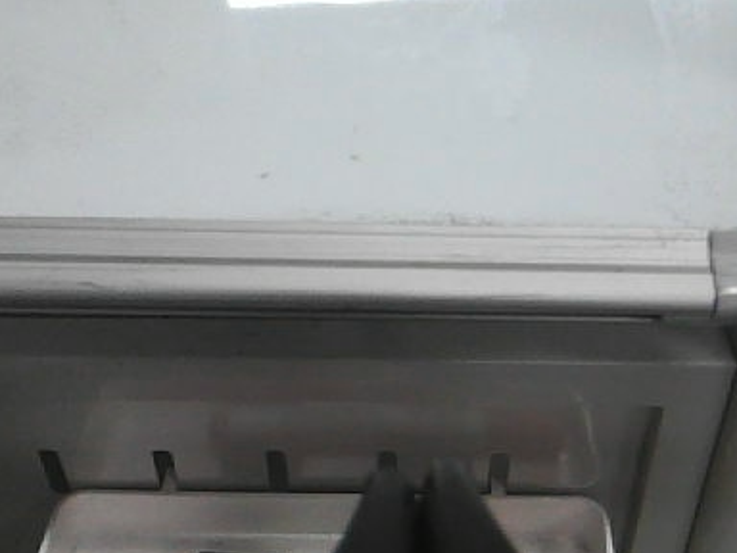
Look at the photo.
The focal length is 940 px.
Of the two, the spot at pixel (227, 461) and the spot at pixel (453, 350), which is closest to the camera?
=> spot at pixel (453, 350)
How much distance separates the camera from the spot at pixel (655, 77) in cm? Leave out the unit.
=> 23.4
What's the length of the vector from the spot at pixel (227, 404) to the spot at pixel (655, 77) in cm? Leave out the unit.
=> 17.4
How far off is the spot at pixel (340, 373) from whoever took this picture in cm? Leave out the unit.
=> 30.0
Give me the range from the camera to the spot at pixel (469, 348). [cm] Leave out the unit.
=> 29.0
